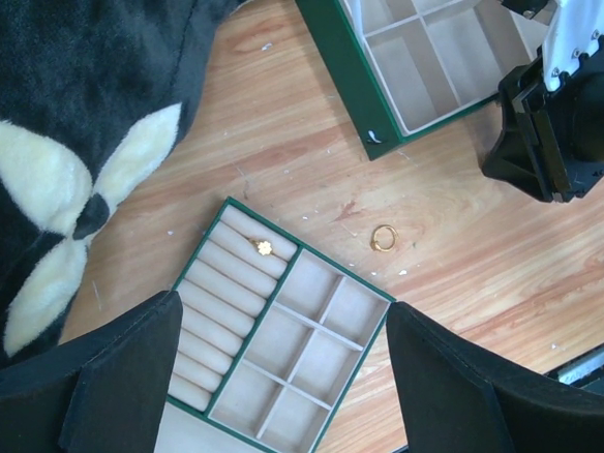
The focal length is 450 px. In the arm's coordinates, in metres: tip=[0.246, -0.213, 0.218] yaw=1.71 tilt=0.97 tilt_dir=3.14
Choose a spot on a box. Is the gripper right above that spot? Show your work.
Box: pixel (284, 314)
Going straight down, the gripper lands at: (236, 298)
Gap right in the picture: about 0.040 m
Gap up in the picture: about -0.013 m
Picture right, in the arm's axes = (cos(yaw), sin(yaw)) = (cos(1.71), sin(1.71)) = (-0.139, 0.990)
Picture up, in the arm's axes = (-sin(yaw), cos(yaw)) = (-0.990, -0.139)
Move = gap right * picture right + gap up * picture up = 0.040 * (-0.139, 0.990) + (-0.013) * (-0.990, -0.139) = (0.007, 0.041) m
Goal = tip + move = (0.246, -0.213) + (0.007, 0.041) = (0.253, -0.172) m
Distance to move = sqrt(0.007^2 + 0.041^2) = 0.042 m
Lined up (within 0.02 m)? 0.042 >= 0.02, so no
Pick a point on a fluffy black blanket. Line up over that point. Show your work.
Fluffy black blanket: pixel (20, 102)
Going straight down, the gripper lands at: (236, 298)
Gap right in the picture: about -0.104 m
Gap up in the picture: about 0.082 m
Picture right, in the arm's axes = (cos(yaw), sin(yaw)) = (cos(1.71), sin(1.71)) = (-0.139, 0.990)
Picture up, in the arm's axes = (-sin(yaw), cos(yaw)) = (-0.990, -0.139)
Move = gap right * picture right + gap up * picture up = -0.104 * (-0.139, 0.990) + 0.082 * (-0.990, -0.139) = (-0.067, -0.114) m
Goal = tip + move = (0.246, -0.213) + (-0.067, -0.114) = (0.179, -0.327) m
Distance to move = sqrt((-0.067)^2 + (-0.114)^2) = 0.132 m
Lined up before moving (within 0.02 m)? 0.132 >= 0.02, so no
